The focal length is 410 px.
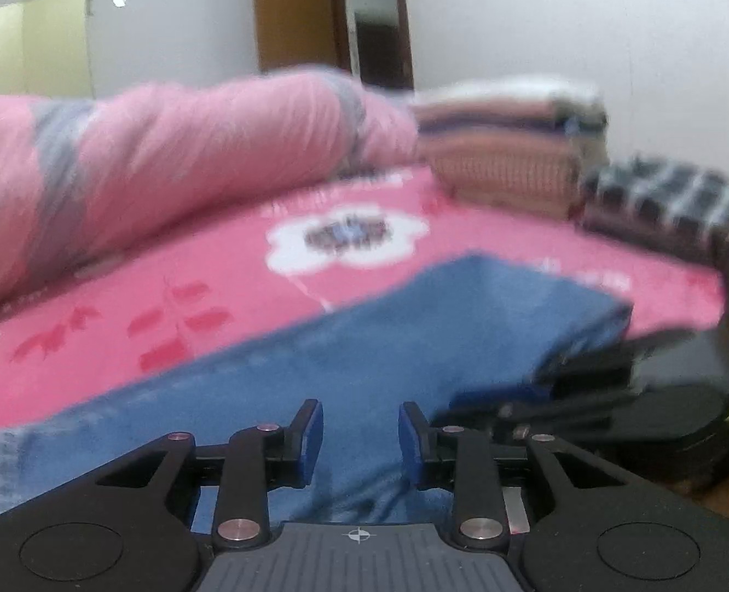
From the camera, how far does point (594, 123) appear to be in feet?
1.854

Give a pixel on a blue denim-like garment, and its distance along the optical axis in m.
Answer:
(359, 349), 0.267 m

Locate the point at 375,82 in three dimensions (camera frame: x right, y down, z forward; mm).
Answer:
(90, -1675, 2910)

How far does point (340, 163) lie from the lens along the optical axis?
34.75 inches

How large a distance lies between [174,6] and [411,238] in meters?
2.465

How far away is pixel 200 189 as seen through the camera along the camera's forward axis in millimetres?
626

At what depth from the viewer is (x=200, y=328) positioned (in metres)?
0.364

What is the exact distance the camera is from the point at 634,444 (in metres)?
0.105

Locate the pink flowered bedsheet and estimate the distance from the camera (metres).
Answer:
(151, 305), 0.416 metres

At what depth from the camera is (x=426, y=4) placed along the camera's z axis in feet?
5.647

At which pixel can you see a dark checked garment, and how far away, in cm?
(660,201), 41.0 cm

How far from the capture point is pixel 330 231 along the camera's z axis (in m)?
0.577

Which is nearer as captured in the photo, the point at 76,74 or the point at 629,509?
the point at 629,509

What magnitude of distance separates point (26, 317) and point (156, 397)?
401 mm

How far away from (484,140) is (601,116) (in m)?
0.233

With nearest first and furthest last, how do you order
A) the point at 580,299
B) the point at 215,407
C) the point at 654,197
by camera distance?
1. the point at 215,407
2. the point at 580,299
3. the point at 654,197

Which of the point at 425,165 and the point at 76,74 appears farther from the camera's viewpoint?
the point at 76,74

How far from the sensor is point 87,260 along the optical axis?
21.57 inches

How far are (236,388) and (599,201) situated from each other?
19.51 inches

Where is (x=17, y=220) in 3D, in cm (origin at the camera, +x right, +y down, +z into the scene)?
(-46.8, -10.9, 40.1)
